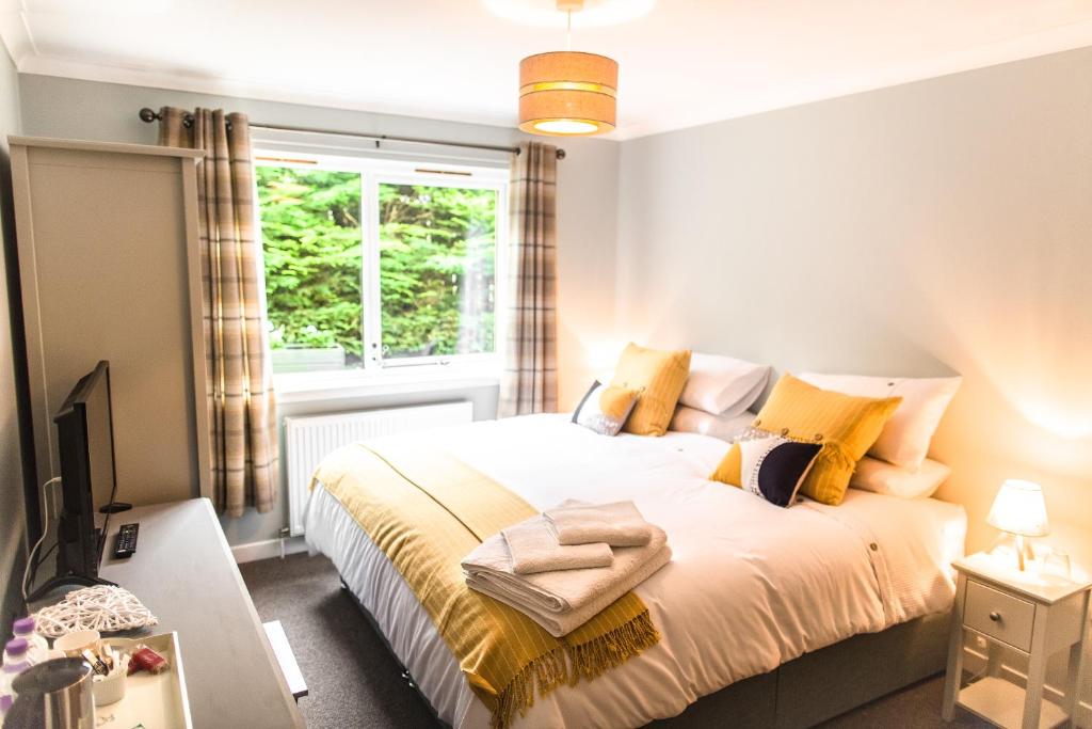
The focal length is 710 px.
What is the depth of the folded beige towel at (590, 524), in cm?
209.9
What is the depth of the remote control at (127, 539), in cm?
210.9
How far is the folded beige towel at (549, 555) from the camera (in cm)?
196.9
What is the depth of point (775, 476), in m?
2.65
